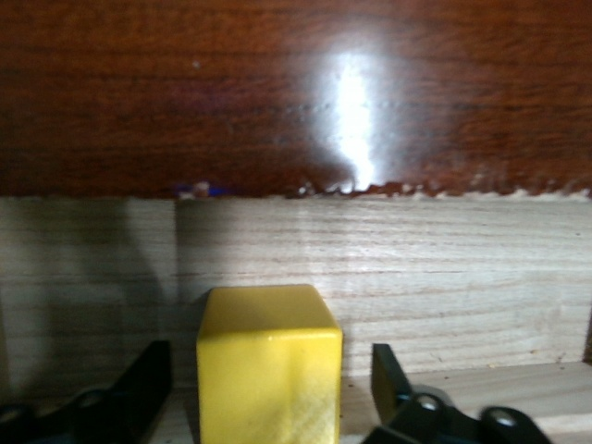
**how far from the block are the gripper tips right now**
48 millimeters

